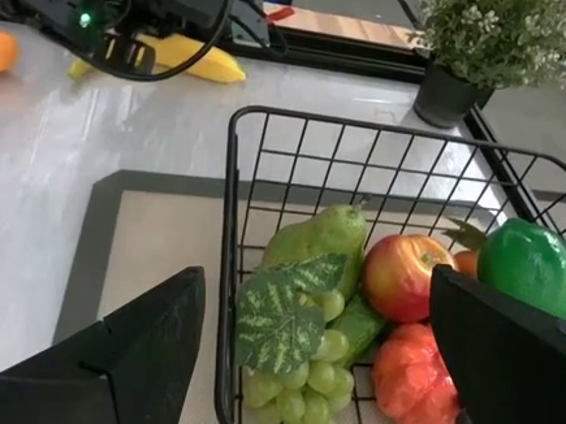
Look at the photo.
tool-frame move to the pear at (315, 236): 0.9 cm right, 6.0 cm down and 17.4 cm forward
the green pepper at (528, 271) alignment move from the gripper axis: 15.6 cm right and 8.2 cm down
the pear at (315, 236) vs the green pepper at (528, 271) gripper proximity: pear
